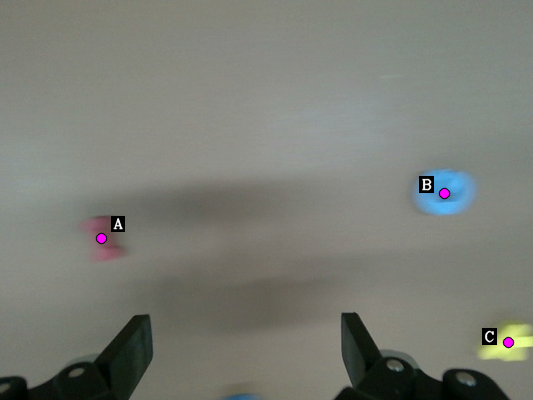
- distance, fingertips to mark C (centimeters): 20.2
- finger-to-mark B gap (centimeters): 16.0
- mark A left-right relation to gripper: left
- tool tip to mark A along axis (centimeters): 7.2
